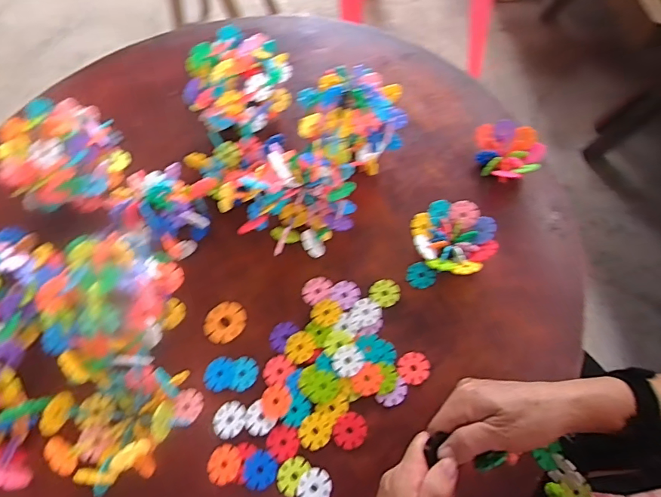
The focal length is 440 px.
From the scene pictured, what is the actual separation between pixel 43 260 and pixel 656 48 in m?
1.128

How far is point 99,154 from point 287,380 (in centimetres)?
36.2

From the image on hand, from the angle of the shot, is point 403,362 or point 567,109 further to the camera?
point 567,109

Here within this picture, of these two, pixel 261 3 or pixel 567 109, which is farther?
pixel 261 3

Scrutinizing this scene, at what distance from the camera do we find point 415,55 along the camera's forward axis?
65.6 cm

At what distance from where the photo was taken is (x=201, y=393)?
1.542 ft

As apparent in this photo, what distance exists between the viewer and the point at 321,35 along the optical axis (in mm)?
688

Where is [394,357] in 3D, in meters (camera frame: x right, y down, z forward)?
(0.068, 0.116, 0.468)

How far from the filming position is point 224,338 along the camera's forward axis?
19.43 inches

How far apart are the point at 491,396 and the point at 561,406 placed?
0.052 meters

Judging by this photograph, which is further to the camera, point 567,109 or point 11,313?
point 567,109

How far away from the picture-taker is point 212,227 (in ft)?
1.784

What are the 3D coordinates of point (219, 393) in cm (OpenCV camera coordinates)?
(-11.5, 15.2, 47.1)

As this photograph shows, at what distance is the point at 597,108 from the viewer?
1087mm

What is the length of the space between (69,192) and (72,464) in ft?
0.976

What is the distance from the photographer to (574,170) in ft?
3.750

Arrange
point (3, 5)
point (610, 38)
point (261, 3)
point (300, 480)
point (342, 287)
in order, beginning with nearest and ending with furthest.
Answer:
point (300, 480) < point (342, 287) < point (610, 38) < point (261, 3) < point (3, 5)

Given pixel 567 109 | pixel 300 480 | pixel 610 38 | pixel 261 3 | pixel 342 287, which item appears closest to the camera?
pixel 300 480

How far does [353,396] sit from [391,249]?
17.5 cm

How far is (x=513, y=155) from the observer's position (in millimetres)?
538

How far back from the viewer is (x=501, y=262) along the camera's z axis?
0.493 metres

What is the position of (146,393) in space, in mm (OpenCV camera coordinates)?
(-183, 145, 454)

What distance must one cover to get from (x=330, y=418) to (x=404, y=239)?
21.6cm
